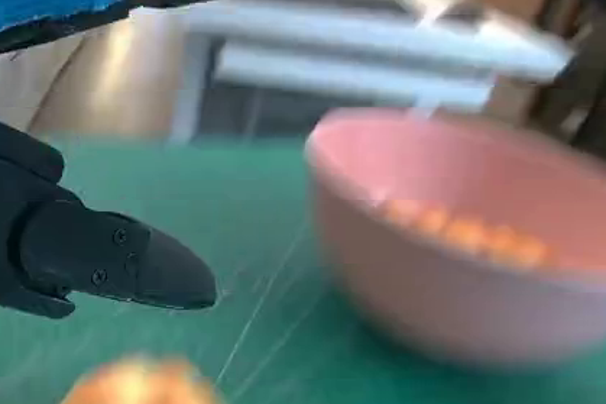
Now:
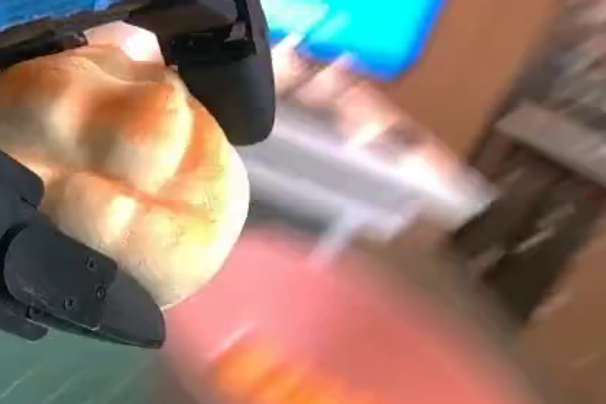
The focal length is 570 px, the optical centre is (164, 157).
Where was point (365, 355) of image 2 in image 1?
[495, 193]
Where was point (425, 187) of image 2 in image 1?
[502, 54]
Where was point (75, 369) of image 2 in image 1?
[243, 256]
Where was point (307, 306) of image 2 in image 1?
[430, 163]
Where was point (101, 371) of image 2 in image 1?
[264, 253]
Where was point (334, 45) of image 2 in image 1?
out of view
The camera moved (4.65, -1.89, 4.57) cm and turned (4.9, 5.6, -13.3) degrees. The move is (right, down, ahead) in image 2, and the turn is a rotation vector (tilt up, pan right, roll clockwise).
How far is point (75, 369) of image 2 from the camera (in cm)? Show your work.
Match in image 1: (243, 256)
Lens distortion: small
With the camera's turn undone = (243, 256) rotated by (-4.9, -5.6, 13.3) degrees = (157, 315)
Shift in x = 157 − 75 = 82 px
Pixels from centre = 157 − 164 = -7 px
Depth = (focal length × move right − pixels from centre × move ahead) ÷ shift = (570 × 4.65 − (-7) × 4.57) ÷ 82 = (2650.5 − (-31.99)) ÷ 82 = 2682.49 ÷ 82 = 32.7 cm
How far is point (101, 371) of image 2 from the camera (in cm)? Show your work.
Match in image 1: (264, 253)
Lens distortion: small
With the camera's turn undone = (264, 253) rotated by (-4.9, -5.6, 13.3) degrees = (179, 317)
Shift in x = 179 − 101 = 78 px
Pixels from centre = 179 − 164 = 15 px
Depth = (focal length × move right − pixels from centre × move ahead) ÷ shift = (570 × 4.65 − 15 × 4.57) ÷ 78 = (2650.5 − 68.55) ÷ 78 = 2581.95 ÷ 78 = 33.1 cm
